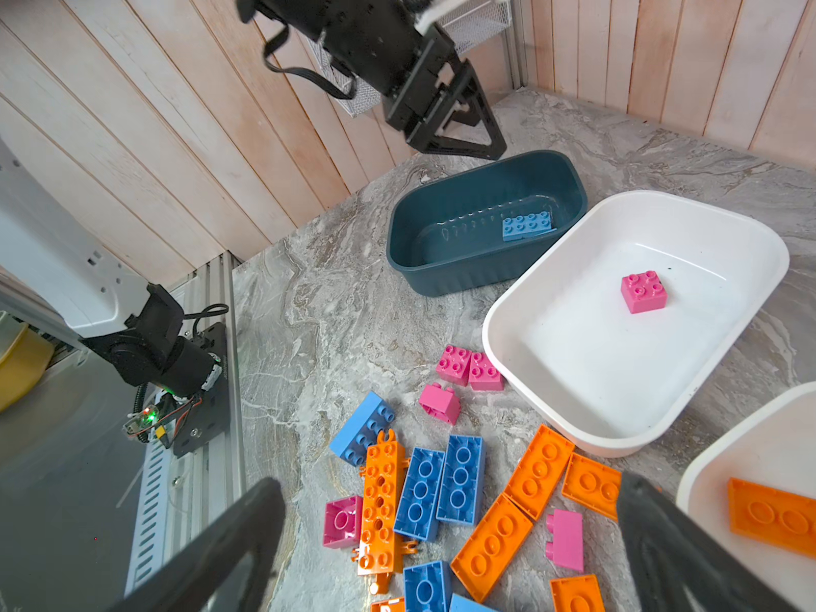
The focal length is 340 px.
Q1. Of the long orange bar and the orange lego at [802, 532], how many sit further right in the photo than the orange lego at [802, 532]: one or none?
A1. None.

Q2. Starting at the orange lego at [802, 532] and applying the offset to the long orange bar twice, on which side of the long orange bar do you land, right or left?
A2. Left.

